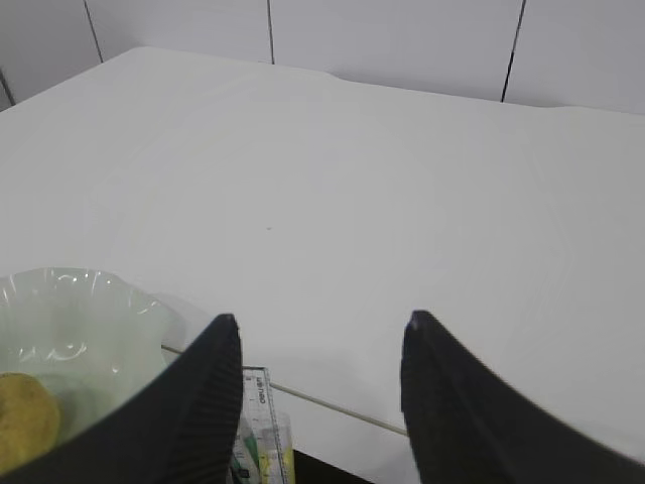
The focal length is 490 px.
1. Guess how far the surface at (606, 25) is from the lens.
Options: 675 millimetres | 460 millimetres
675 millimetres
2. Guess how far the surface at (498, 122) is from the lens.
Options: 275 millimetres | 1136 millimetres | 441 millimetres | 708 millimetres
708 millimetres
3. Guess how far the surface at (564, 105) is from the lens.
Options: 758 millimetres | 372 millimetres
758 millimetres
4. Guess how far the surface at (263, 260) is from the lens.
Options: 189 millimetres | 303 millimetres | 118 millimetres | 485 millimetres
485 millimetres
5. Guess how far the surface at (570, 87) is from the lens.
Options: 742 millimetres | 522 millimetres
742 millimetres
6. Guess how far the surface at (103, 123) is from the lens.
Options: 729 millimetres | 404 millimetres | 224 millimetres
729 millimetres
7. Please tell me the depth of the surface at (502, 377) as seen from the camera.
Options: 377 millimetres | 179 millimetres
377 millimetres
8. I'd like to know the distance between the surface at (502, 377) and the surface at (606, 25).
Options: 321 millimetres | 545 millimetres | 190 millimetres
545 millimetres
